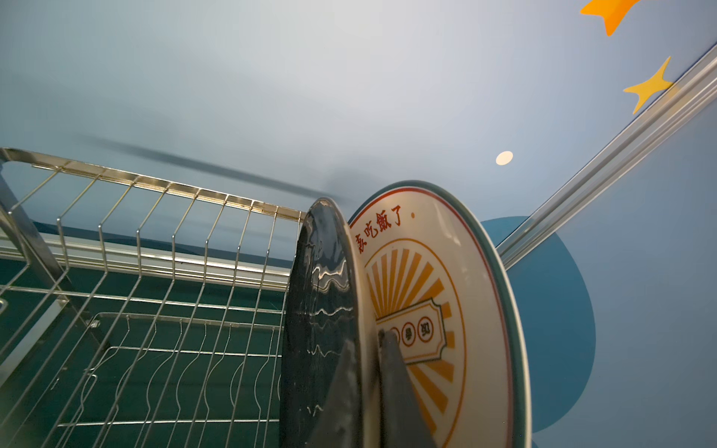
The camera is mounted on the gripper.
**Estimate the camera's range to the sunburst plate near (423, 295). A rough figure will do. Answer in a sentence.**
The z-distance from the camera to the sunburst plate near (423, 295) is 147 millimeters.

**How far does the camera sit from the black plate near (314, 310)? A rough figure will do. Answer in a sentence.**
Judging by eye, the black plate near (314, 310) is 151 millimeters from the camera.

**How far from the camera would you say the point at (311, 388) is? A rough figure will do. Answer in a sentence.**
The point at (311, 388) lies at roughly 145 millimeters from the camera.

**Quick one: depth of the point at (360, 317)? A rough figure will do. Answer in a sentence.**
The range from the camera to the point at (360, 317) is 87 millimeters.

